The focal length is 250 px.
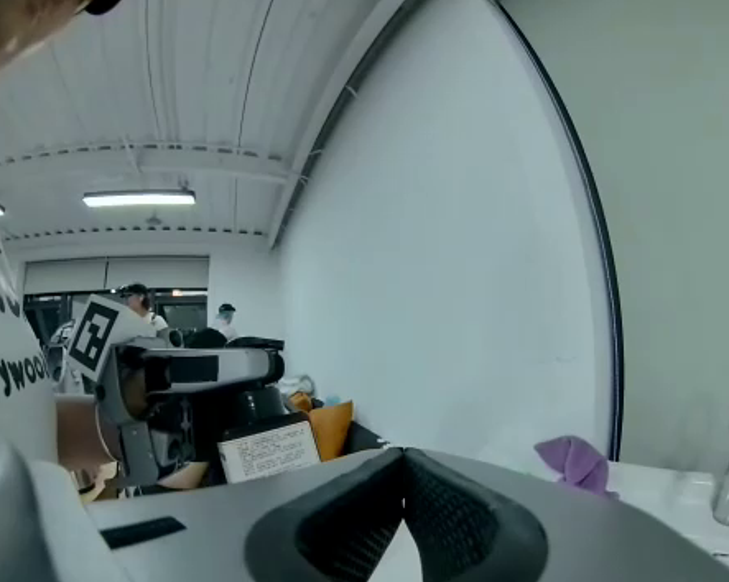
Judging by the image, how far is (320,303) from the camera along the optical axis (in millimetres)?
1793

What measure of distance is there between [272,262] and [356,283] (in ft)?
10.077

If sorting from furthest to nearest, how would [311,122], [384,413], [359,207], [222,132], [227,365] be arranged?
[222,132] > [311,122] > [359,207] > [384,413] > [227,365]

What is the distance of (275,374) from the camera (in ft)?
0.649

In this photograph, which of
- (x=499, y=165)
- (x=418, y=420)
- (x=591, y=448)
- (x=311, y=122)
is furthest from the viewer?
(x=311, y=122)

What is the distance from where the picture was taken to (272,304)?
12.326 feet

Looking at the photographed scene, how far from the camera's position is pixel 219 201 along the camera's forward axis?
2929 millimetres

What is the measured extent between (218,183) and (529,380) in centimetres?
323.3

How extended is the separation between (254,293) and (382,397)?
326.5 centimetres

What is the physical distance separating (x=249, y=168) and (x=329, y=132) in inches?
33.43

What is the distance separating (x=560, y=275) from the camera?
1.280 feet

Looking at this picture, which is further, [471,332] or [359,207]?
[359,207]

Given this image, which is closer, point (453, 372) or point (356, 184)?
point (453, 372)

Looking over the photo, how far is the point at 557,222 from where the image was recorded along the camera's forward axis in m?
0.401

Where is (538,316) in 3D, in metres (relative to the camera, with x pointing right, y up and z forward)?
(0.350, -0.043, 0.425)

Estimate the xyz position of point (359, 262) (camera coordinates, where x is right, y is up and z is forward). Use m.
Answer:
(-0.025, 0.139, 1.221)

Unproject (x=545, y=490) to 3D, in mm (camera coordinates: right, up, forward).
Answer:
(58, -65, 52)

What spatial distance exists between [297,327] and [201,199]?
2.008 meters

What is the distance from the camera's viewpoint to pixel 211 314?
11.262 ft

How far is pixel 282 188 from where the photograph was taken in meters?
2.831

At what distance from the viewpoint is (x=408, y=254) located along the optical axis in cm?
85.8

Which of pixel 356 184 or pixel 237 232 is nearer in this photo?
pixel 356 184

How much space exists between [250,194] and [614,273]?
3.330 metres
